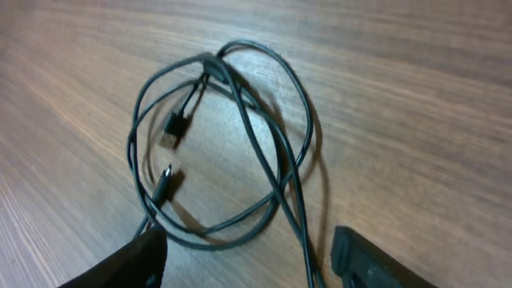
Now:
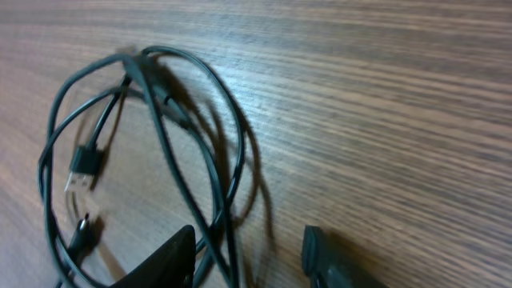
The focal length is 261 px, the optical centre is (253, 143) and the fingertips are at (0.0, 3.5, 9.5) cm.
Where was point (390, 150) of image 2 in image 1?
[428, 131]
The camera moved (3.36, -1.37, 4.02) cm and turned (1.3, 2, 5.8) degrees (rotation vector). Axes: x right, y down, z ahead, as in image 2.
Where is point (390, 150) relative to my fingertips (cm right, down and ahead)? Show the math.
In image 1: (428, 131)
Lens distortion: small
With the camera's turn undone = (428, 131) rotated by (-1.3, -2, -5.8) degrees = (413, 120)
Parallax in y = 120 − 150 = -30 px
Pixels from centre = 120 − 143 = -23 px
Depth = (focal length × move down − pixels from centre × move ahead) / parallax = (261 × (-1.37) − (-23) × 4.02) / (-30) = (-357.57 − (-92.46)) / (-30) = -265.11 / (-30) = 8.8 cm
Right of the camera = (x − centre x) × depth / focal length = (390 − 253) × 8.8 / 261 = 4.6 cm
Down from the camera = (y − centre y) × depth / focal length = (150 − 143) × 8.8 / 261 = 0.2 cm
Offset = (right, down, depth) − fingertips = (4.6, 0.2, 8.8) − (0.0, 3.5, 9.5) = (4.6, -3.3, -0.7) cm
Is that point where the fingertips would close? no
